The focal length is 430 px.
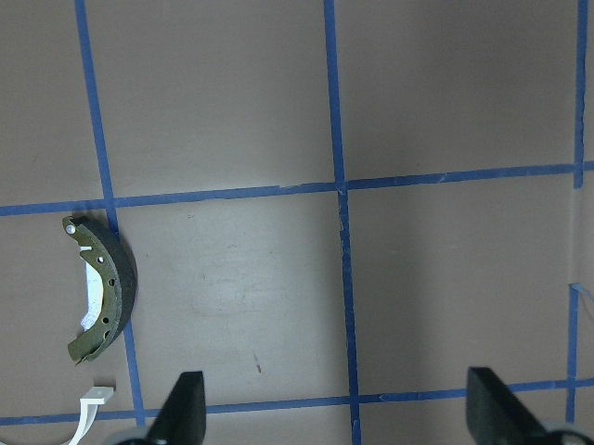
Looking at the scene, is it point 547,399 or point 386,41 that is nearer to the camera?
point 386,41

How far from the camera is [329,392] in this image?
0.49 meters

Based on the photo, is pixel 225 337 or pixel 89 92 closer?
pixel 89 92

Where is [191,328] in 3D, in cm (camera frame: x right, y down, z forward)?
(-12.3, 11.4, 47.2)

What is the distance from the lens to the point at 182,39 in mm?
409

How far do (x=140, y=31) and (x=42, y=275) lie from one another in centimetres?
27.2

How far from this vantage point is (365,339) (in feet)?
1.56

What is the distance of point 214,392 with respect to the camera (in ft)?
1.59

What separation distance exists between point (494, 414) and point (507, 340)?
40.3cm

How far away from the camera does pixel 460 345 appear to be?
18.82 inches

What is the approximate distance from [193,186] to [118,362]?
21.8 cm

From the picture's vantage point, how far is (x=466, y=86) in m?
0.42

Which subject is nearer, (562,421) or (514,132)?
(514,132)

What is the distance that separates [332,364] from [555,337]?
248mm

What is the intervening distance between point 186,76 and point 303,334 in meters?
0.29

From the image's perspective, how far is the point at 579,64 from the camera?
414mm

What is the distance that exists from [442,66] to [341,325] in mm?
284

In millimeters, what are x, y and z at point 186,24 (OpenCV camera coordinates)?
(-111, -188, 406)

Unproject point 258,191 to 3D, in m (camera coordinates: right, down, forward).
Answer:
(-0.047, -0.033, 0.441)

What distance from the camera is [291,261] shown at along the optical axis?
0.46m

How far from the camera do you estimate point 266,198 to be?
1.453 feet
